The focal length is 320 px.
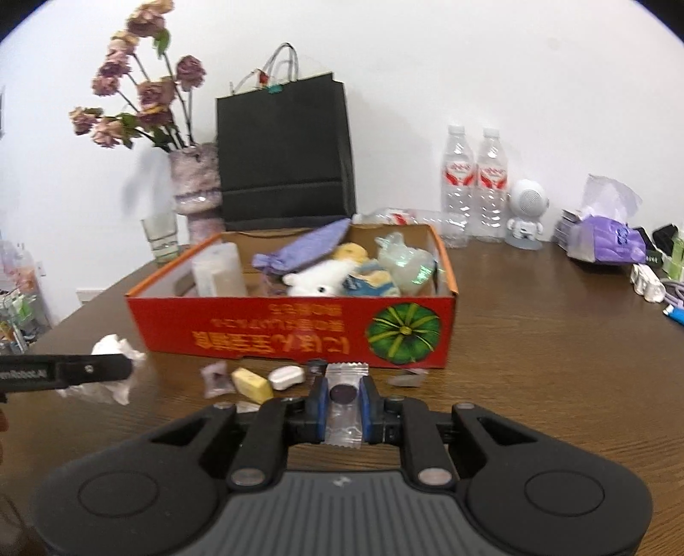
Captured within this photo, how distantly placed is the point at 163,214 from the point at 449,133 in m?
0.630

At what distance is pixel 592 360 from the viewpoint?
0.245 meters

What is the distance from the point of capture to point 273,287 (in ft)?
1.382

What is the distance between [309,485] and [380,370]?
0.733ft

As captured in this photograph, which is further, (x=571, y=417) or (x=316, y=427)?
(x=571, y=417)

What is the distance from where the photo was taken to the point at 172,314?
0.928 feet

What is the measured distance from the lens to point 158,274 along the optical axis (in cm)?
34.3

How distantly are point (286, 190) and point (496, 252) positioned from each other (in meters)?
0.403

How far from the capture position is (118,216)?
31.88 inches

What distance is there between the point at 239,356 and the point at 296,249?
0.182m

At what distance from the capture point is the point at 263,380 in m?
0.239

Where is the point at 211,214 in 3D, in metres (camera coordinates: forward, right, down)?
(0.633, -0.289, -0.204)

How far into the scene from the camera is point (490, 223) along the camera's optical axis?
571 mm

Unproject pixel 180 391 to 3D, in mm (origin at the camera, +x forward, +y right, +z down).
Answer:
(261, -152, 77)

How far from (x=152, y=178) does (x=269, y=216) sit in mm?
460

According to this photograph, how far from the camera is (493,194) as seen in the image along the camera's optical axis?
0.528 m

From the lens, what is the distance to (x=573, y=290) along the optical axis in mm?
378

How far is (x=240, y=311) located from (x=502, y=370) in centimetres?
23.8

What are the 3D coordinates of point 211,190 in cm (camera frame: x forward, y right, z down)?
(60.2, -28.1, -24.9)

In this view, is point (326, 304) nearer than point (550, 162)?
Yes

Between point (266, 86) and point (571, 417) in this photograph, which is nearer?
point (571, 417)

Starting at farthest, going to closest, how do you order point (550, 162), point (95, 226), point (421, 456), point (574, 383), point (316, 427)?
point (95, 226), point (550, 162), point (574, 383), point (316, 427), point (421, 456)

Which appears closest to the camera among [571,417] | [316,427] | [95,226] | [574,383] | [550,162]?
[316,427]
